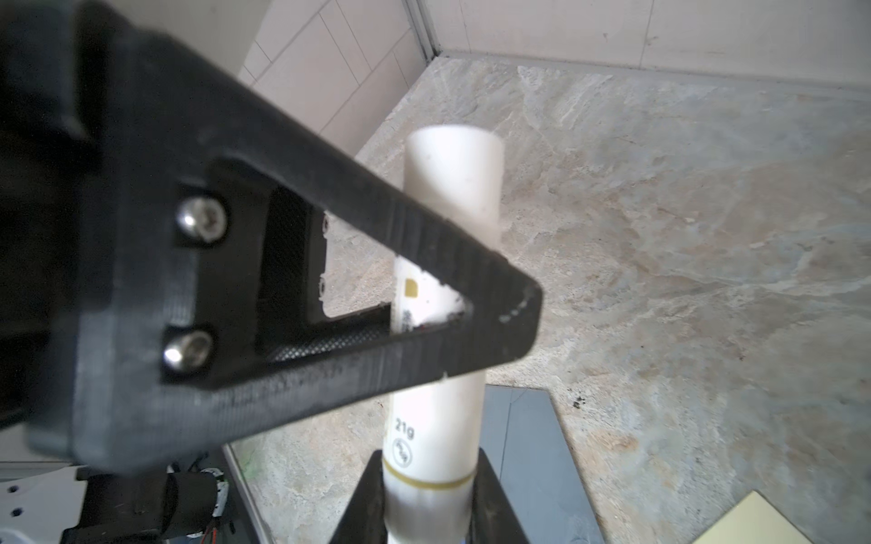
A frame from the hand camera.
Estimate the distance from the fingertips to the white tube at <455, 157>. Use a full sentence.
From the fingertips, the distance to the white tube at <455, 157> comes to 83 millimeters.
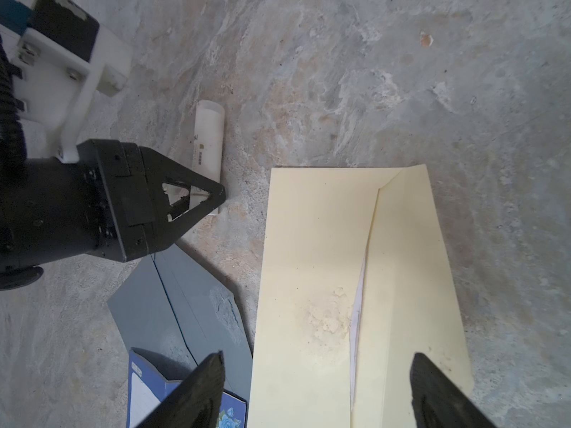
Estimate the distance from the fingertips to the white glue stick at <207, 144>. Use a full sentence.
From the fingertips, the distance to the white glue stick at <207, 144> comes to 213 millimeters.
